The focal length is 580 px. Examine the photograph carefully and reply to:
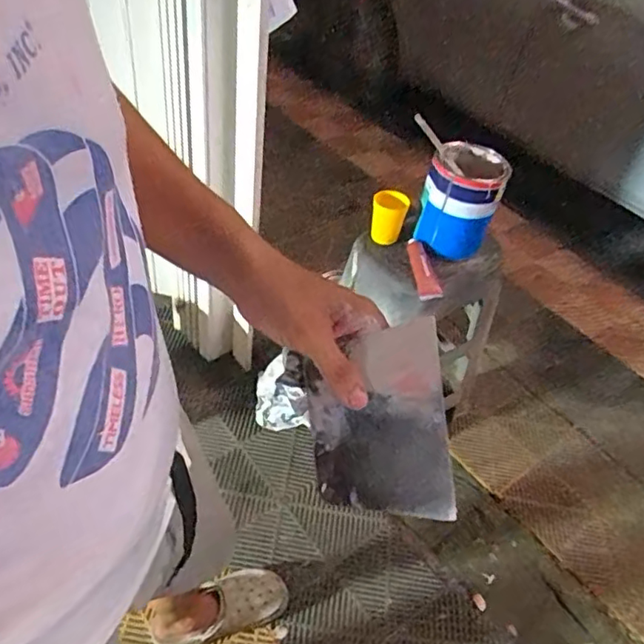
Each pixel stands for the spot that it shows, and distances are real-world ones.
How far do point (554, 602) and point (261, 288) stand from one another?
1.39 meters

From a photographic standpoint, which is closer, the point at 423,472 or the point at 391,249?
the point at 423,472

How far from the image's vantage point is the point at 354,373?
0.43 m

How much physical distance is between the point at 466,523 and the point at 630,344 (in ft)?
3.43

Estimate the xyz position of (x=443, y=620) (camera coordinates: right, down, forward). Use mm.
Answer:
(281, 693, 1357)

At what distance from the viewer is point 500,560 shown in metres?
1.52

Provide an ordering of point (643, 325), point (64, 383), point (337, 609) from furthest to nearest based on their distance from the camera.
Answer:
point (643, 325), point (337, 609), point (64, 383)

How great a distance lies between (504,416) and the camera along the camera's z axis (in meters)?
1.91

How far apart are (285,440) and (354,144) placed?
174.8cm

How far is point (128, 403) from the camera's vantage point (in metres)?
0.37

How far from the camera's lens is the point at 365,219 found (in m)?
2.64

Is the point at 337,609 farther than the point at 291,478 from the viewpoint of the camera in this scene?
No

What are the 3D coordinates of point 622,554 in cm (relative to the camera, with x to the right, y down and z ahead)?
(80.2, 62.1, 155.8)

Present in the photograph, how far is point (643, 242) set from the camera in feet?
8.10

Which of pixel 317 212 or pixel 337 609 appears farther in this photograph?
pixel 317 212

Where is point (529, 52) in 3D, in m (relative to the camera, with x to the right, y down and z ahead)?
(0.851, -1.102, 2.395)

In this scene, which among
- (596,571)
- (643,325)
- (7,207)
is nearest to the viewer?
(7,207)

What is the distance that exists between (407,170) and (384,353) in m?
2.44

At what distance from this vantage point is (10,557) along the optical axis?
335 mm

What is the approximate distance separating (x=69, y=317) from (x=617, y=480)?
1910mm

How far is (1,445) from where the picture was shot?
0.30 m

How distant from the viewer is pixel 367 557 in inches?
57.43

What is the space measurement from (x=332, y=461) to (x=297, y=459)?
114.2 centimetres
